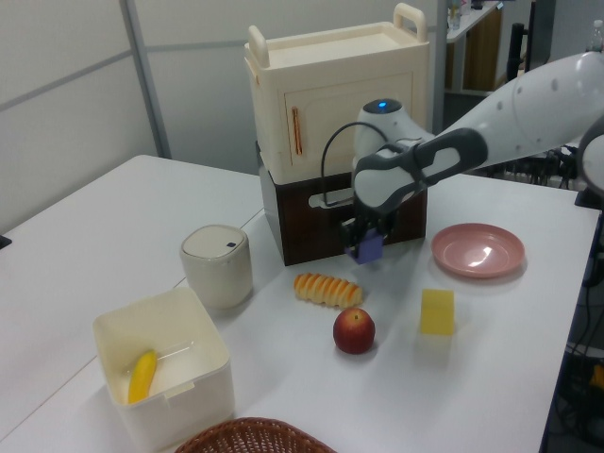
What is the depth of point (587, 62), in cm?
69.2
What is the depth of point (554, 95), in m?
0.712
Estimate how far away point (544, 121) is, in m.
0.732
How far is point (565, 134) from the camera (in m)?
0.734
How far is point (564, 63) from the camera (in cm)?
71.4
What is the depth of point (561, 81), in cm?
70.6
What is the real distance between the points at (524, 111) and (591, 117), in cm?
8.1
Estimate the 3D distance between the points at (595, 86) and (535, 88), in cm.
7.3
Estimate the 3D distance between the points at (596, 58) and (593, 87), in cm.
4.0
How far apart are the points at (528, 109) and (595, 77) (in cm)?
8.5
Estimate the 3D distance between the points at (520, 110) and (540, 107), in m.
0.028
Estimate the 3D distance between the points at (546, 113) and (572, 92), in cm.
4.0
